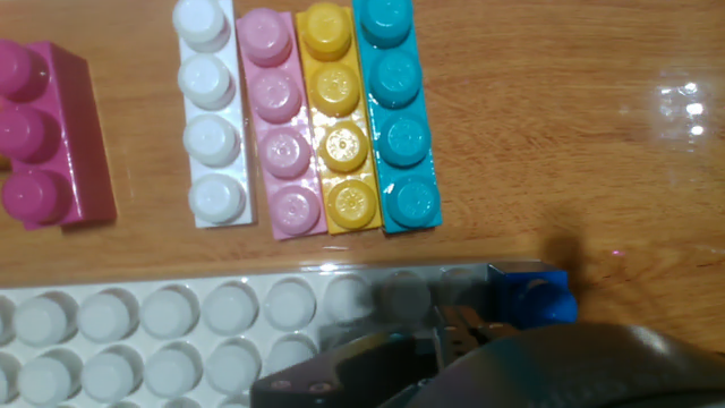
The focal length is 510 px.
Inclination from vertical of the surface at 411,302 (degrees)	85
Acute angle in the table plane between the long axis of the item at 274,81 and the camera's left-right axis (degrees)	80
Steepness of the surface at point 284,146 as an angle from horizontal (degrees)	5
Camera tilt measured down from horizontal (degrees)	88
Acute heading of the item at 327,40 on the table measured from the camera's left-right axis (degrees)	82
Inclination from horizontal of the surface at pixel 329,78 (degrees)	6
